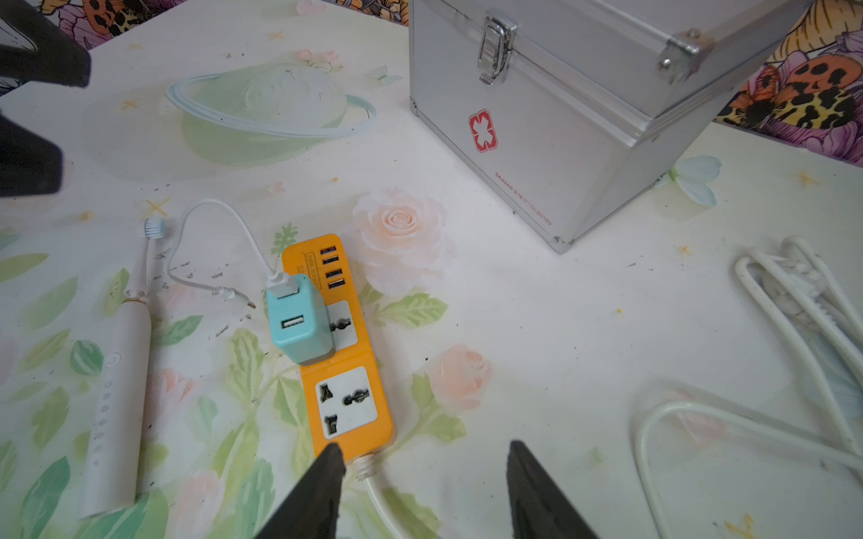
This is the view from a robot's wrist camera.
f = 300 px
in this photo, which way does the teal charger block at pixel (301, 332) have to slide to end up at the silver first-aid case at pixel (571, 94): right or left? right
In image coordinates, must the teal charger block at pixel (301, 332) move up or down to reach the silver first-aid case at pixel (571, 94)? up
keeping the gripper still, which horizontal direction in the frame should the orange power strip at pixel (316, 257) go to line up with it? right
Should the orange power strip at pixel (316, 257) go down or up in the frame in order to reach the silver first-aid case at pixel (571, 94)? up
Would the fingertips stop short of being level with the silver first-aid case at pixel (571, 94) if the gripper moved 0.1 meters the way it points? yes
